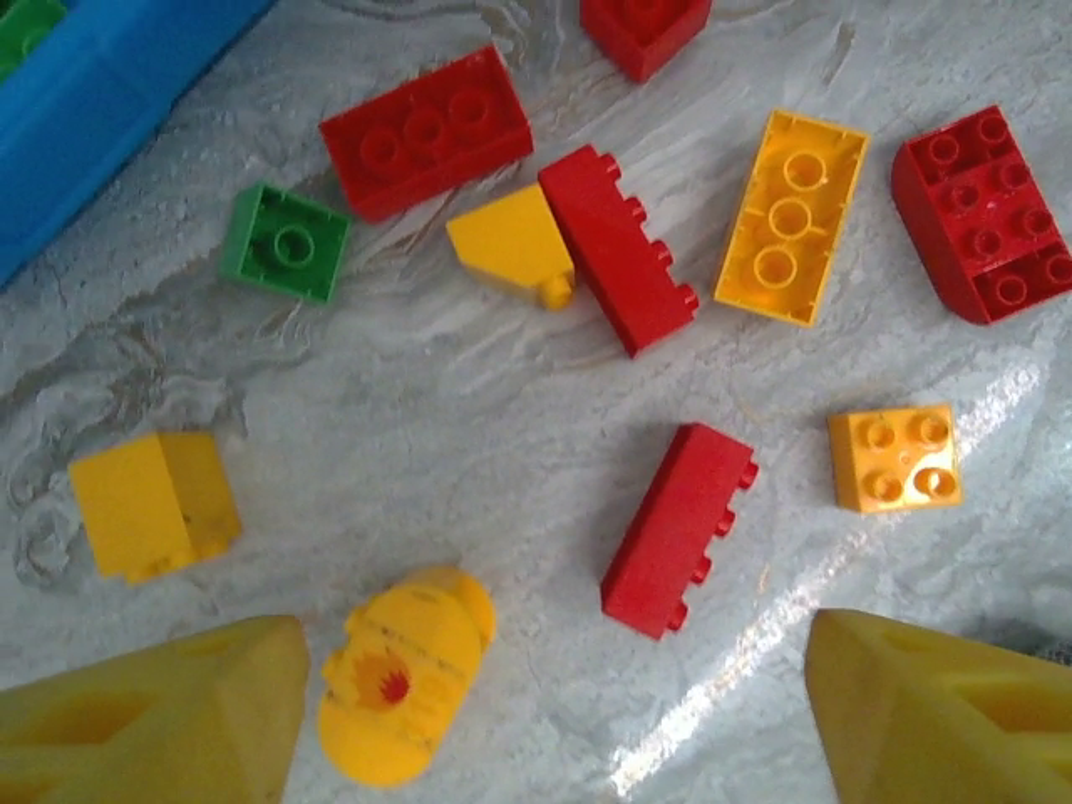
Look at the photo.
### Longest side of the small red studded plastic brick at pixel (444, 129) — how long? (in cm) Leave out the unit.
6.3

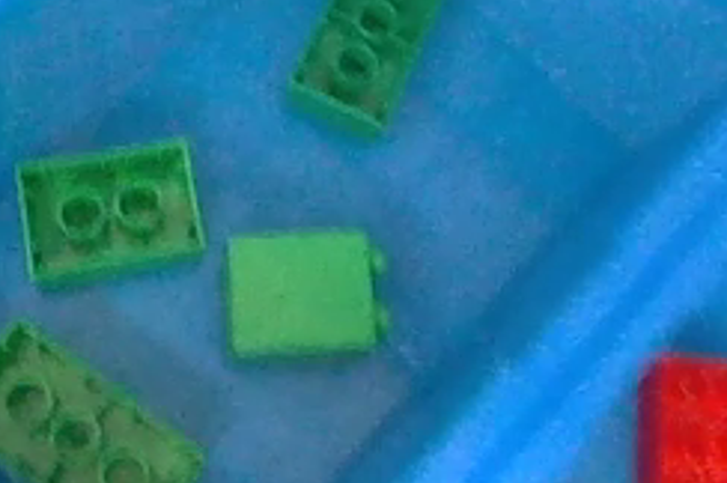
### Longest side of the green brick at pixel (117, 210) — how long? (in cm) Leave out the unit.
4.9

